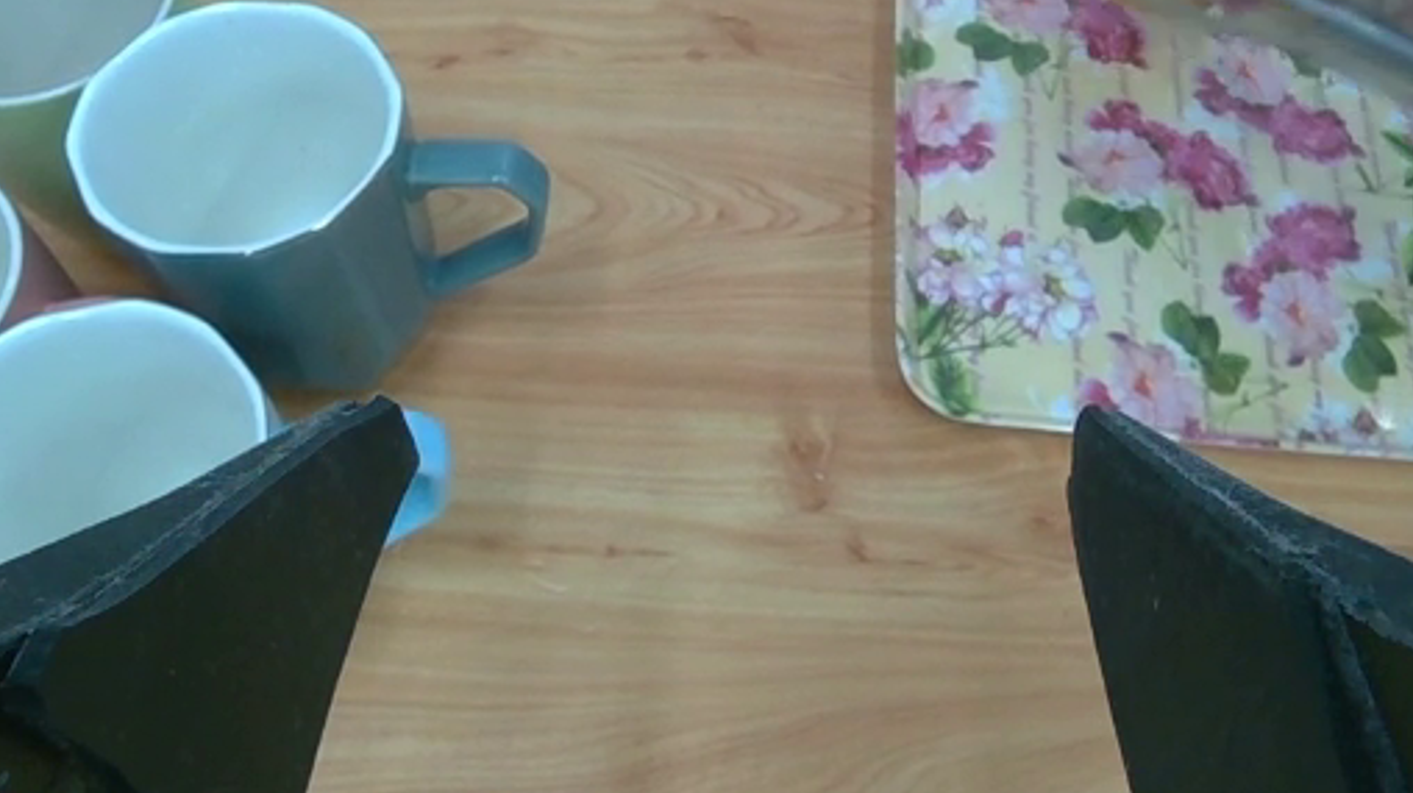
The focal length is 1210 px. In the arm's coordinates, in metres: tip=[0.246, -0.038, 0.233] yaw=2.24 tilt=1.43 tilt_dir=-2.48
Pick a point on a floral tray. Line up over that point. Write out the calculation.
Floral tray: at (1191, 251)
Where the gripper would land: (701, 759)
Offset right in the picture ~ 0.172 m
Offset up in the picture ~ 0.172 m
Picture right, in the arm's axes = (cos(yaw), sin(yaw)) = (cos(2.24), sin(2.24)) = (-0.620, 0.784)
Picture up, in the arm's axes = (-sin(yaw), cos(yaw)) = (-0.784, -0.620)
Move = offset right * picture right + offset up * picture up = 0.172 * (-0.620, 0.784) + 0.172 * (-0.784, -0.620) = (-0.241, 0.028) m
New position = tip + move = (0.246, -0.038) + (-0.241, 0.028) = (0.005, -0.010) m
Distance to move = sqrt((-0.241)**2 + 0.028**2) = 0.243 m
Lined up already (within 0.02 m)? 0.243 >= 0.02, so no
